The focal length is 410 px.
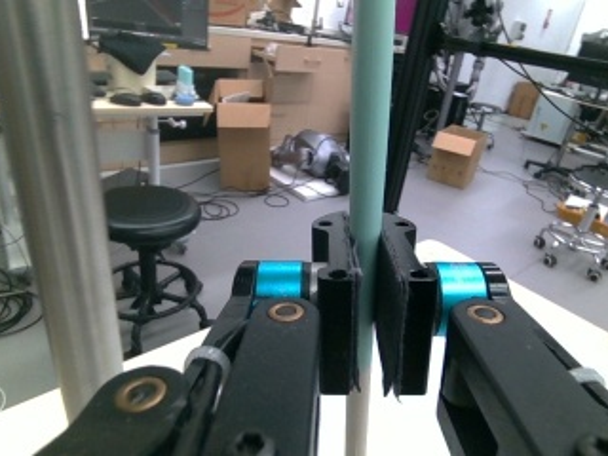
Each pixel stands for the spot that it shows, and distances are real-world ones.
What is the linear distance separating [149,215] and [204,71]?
5.500 ft

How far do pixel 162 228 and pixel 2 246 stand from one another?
997mm

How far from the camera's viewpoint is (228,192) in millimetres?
2426

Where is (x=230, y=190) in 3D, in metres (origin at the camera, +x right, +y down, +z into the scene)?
(-0.427, -0.218, 2.445)

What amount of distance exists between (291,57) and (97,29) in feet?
4.561

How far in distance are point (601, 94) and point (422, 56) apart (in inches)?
107.77

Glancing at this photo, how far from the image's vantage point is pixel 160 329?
53.70 inches

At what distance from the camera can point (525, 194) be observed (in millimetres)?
3031

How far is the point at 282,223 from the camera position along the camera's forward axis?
2.173m

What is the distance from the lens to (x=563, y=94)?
10.864 ft

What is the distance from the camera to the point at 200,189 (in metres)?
2.412

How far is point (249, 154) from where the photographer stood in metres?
2.331

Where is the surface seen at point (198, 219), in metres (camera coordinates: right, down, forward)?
(-0.310, -0.025, 1.232)

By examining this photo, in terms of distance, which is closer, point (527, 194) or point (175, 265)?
point (175, 265)

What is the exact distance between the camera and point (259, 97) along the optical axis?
2636mm

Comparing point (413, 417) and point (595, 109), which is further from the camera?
point (595, 109)

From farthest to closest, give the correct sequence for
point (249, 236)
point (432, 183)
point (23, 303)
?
1. point (432, 183)
2. point (249, 236)
3. point (23, 303)

